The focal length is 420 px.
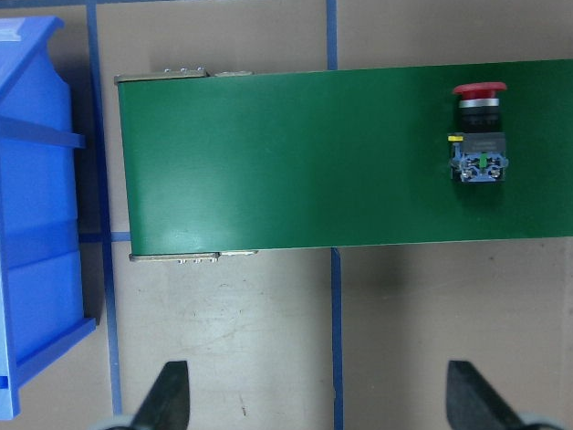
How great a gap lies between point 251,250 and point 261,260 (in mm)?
74

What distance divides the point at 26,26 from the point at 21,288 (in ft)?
0.732

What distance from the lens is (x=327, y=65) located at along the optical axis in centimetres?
42.1

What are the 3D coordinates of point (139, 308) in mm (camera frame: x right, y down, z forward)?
(-155, 98, 446)

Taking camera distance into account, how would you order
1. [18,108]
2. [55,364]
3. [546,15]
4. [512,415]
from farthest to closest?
[55,364], [546,15], [18,108], [512,415]

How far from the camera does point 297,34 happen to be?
419mm

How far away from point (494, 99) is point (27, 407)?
21.75 inches

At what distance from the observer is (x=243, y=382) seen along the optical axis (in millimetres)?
450

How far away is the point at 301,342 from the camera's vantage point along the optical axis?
0.445m

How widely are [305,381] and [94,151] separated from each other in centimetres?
32.4

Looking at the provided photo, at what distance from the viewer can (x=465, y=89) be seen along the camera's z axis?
0.344 m

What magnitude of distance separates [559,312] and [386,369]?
18.9cm

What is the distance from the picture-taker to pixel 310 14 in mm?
417

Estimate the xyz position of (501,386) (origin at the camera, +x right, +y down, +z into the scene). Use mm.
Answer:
(227, 182, 444)

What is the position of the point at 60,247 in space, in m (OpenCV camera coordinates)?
(-0.213, 0.031, 0.401)

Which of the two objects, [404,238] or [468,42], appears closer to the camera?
[404,238]

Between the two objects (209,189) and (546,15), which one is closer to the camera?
(209,189)

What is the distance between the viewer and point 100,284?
17.50 inches

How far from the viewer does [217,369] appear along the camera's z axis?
1.474 ft

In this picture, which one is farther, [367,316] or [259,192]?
[367,316]

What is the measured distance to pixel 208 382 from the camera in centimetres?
45.1

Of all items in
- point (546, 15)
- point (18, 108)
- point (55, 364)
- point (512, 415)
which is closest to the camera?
point (512, 415)

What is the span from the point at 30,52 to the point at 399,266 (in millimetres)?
383
